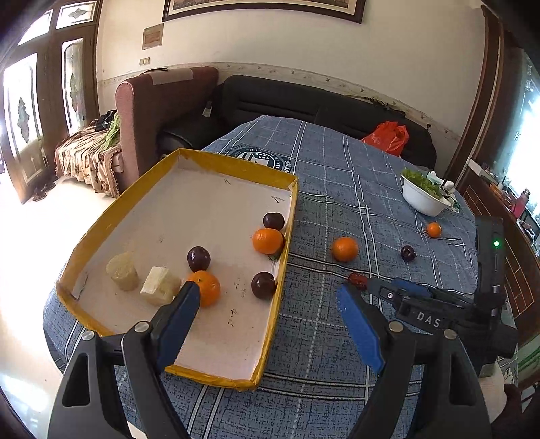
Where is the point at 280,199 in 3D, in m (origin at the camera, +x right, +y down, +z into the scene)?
(0.019, -0.048, 0.350)

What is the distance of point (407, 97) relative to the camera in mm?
1190

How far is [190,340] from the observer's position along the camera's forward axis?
0.17 meters

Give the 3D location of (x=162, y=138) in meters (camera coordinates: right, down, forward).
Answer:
(-0.707, -0.586, 1.157)

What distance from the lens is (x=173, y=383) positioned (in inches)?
5.07

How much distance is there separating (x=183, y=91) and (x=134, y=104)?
1.446 feet

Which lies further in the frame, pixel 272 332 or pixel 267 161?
pixel 267 161

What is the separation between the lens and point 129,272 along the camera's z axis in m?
0.17

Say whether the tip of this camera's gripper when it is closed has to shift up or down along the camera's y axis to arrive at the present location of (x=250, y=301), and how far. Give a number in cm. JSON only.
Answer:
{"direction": "down", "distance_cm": 4.4}

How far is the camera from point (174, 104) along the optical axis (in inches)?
45.72

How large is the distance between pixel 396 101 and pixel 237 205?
176.2cm

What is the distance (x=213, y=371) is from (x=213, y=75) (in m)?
1.97

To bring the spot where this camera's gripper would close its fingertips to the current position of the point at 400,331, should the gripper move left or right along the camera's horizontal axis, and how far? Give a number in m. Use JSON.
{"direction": "right", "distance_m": 0.054}

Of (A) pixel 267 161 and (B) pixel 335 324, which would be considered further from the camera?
(A) pixel 267 161

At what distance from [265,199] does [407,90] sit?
1778 mm

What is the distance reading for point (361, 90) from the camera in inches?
51.27

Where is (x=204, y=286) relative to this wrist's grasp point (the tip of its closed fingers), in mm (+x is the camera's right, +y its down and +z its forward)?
(-61, 21, 53)

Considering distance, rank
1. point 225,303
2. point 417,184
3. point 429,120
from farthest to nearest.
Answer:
point 429,120 → point 417,184 → point 225,303

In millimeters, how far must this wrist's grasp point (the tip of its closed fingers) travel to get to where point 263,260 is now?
121

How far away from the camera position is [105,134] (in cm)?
135.2

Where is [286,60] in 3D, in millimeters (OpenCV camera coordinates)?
(144, -1378, 1304)

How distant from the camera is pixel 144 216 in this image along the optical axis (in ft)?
0.84

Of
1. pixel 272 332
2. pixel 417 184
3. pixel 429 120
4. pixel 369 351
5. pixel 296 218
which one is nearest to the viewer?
pixel 369 351

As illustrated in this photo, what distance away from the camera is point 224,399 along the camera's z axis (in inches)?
5.07

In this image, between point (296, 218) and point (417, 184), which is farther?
point (417, 184)

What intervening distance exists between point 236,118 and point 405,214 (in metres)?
1.44

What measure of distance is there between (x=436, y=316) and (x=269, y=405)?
0.511 ft
